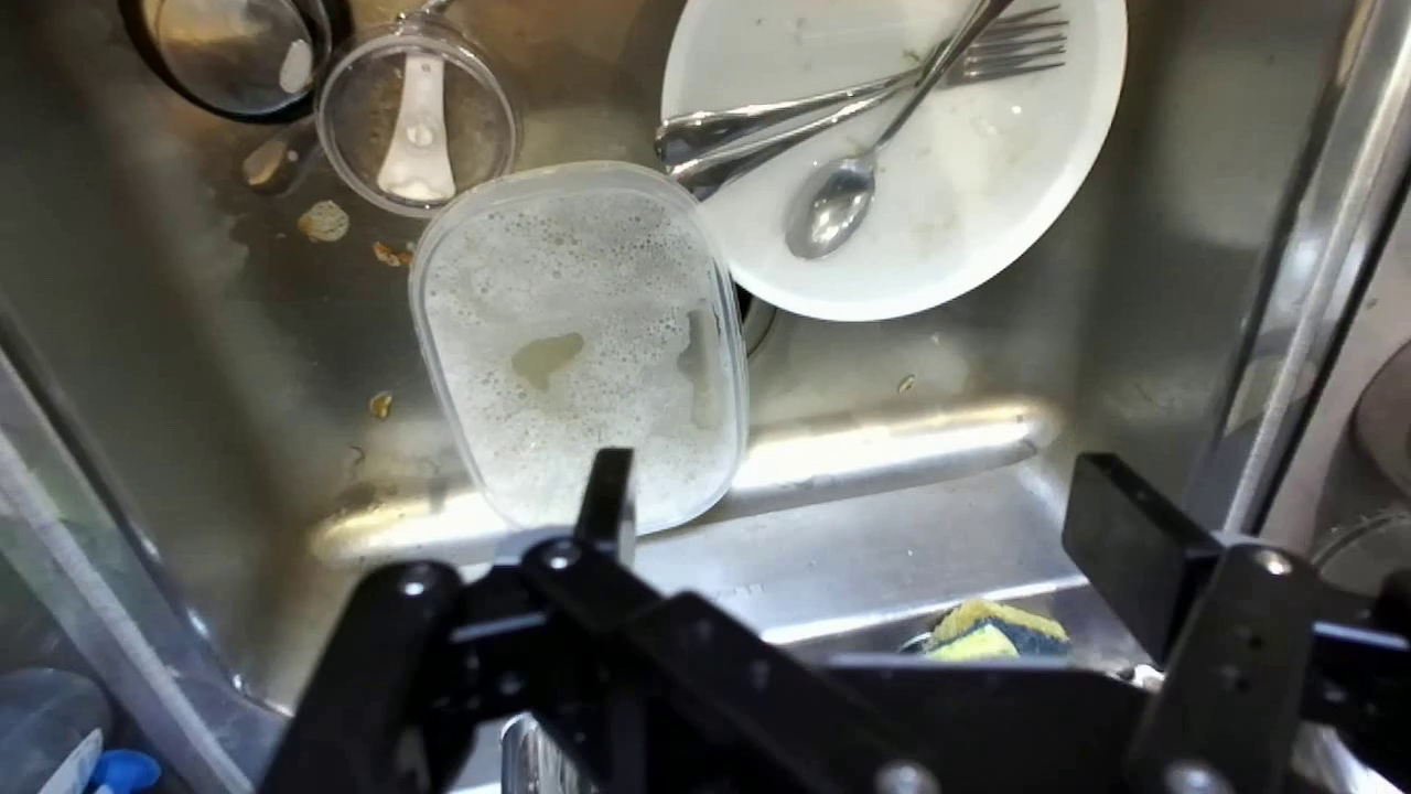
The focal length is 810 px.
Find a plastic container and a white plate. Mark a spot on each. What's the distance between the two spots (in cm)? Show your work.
Plastic container: at (575, 310), depth ≈ 38.7 cm
White plate: at (987, 161), depth ≈ 41.7 cm
Difference in the image plane ≈ 22.2 cm
Depth difference = 41.7 - 38.7 = 3.0 cm
Distance = sqrt(difference in the image plane^2 + depth difference^2) = sqrt(22.2^2 + 3.0^2) = 22.4 cm
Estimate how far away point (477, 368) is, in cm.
39.6
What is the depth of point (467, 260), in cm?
36.4
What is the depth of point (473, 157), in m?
0.380
